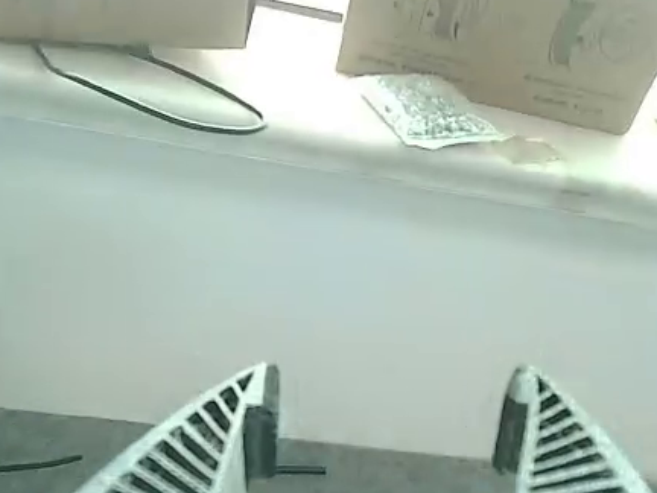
Q: i need the depth for pixel (336,194)
A rough figure will do.
A: 40 centimeters
Q: Of the two, pixel (488,402) and pixel (136,274), which one is farther back?
A: Pixel (488,402)
Q: With pixel (417,15) as zero, what's the depth of pixel (303,423)? A rough figure will do.
A: 12 centimeters
Q: What's the length of the vector from pixel (297,61) to pixel (417,15)? A rough figure will do.
A: 9 centimeters
Q: Determine whether pixel (297,61) is positioned at a distance of less than 80 centimeters from the camera. Reply YES or NO.
A: YES
Q: Looking at this photo, what's the depth of pixel (87,295)? A rough figure will do.
A: 44 centimeters
Q: Estimate the distance that separates pixel (488,402) and pixel (136,274). A rough figure will do.
A: 27 centimeters
